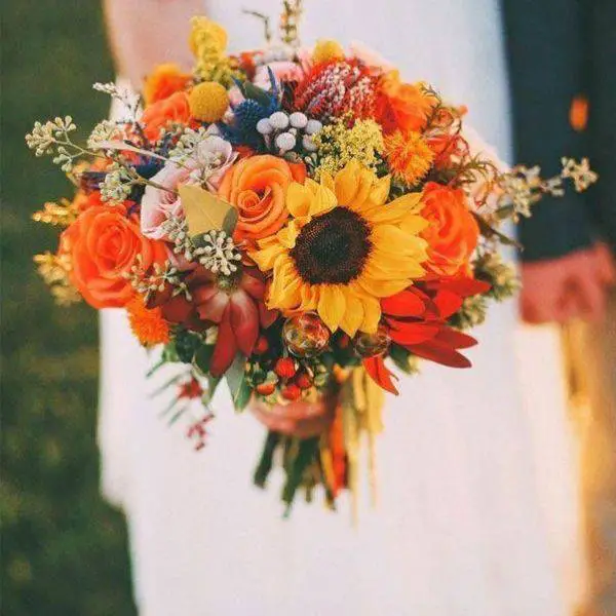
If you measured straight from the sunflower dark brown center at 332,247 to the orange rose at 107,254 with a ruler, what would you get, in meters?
Around 0.14 meters.
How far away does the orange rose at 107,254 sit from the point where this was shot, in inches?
It's 27 inches away.
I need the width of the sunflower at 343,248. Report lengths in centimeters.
The sunflower at 343,248: about 11 centimeters.
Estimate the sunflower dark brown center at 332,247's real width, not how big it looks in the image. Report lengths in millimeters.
Around 50 millimeters across.
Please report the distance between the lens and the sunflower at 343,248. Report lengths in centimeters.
The sunflower at 343,248 sits about 65 centimeters away.
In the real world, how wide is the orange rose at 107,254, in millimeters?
I'd say 63 millimeters.
